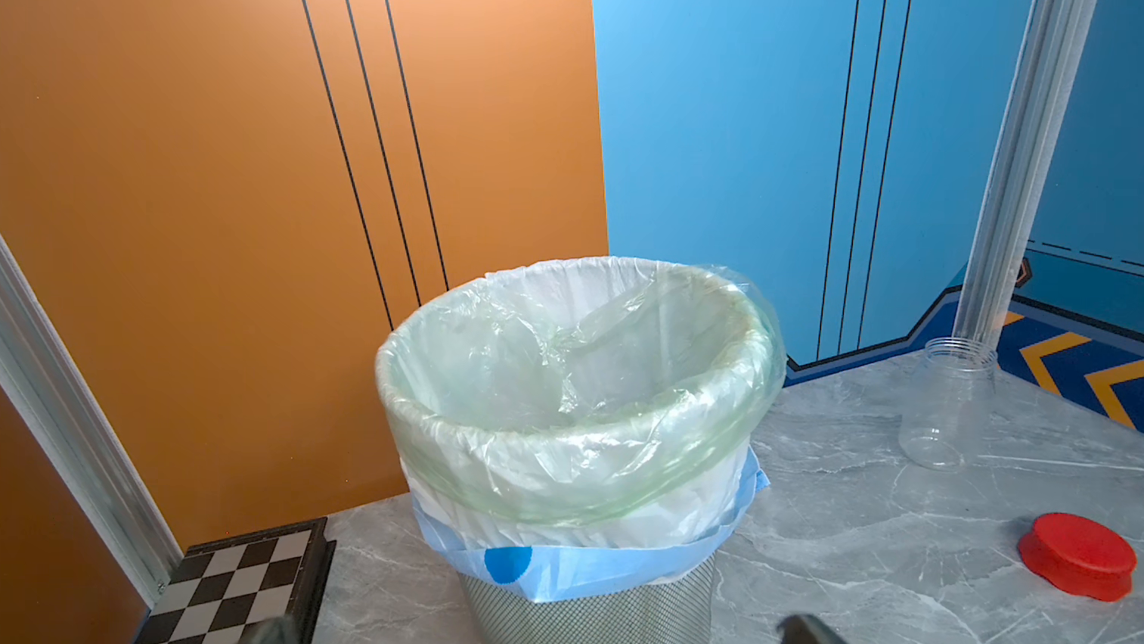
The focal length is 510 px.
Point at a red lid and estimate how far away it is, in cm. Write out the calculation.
Location: (1079, 555)
Edges: (1063, 590), (1095, 522)
Apparent span = sqrt((1095 - 1063)^2 + (590 - 522)^2) = 75 px
True span: about 6.8 cm
Depth = focal length * true span / apparent span = 510 * 6.8 / 75 = 46.2 cm
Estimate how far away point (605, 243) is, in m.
0.625
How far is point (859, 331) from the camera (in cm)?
78.0
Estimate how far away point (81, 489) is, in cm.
54.5
